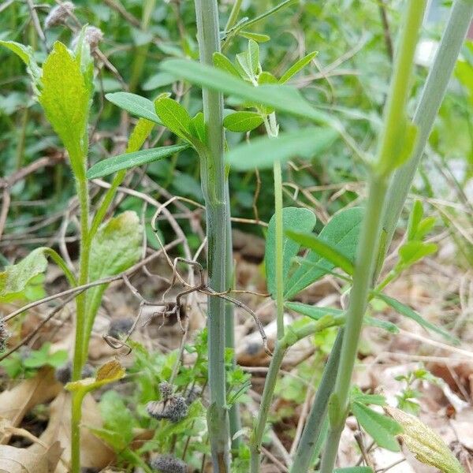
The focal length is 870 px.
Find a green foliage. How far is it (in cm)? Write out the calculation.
Position in the image: (132, 160)
Edges: (87, 173), (188, 145)
Size in the image = √((188 − 87)² + (173 − 145)²) = 105 px
Actual size ≈ 3.6 cm
Distance = focal length × actual size / size in the image = 870 × 3.6 / 105 = 29.8 cm
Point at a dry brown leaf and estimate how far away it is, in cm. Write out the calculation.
Position in the image: (63, 433)
Edges: (51, 403), (103, 467)
Size in the image = √((103 − 51)² + (467 − 403)²) = 82 px
Actual size ≈ 3.9 cm
Distance = focal length × actual size / size in the image = 870 × 3.9 / 82 = 41.4 cm
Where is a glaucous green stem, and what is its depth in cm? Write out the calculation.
Position in the image: (272, 382)
Edges: (250, 471), (310, 322)
Size in the image = √((310 − 250)² + (471 − 322)²) = 161 px
Actual size ≈ 5.3 cm
Distance = focal length × actual size / size in the image = 870 × 5.3 / 161 = 28.6 cm
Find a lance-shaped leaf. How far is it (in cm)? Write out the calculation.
Position in the image: (247, 91)
Edges: (163, 62), (338, 124)
Size in the image = √((338 − 163)² + (124 − 62)²) = 186 px
Actual size ≈ 4.8 cm
Distance = focal length × actual size / size in the image = 870 × 4.8 / 186 = 22.5 cm
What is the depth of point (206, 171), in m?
0.295
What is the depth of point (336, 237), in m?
0.301
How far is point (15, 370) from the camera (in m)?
0.443
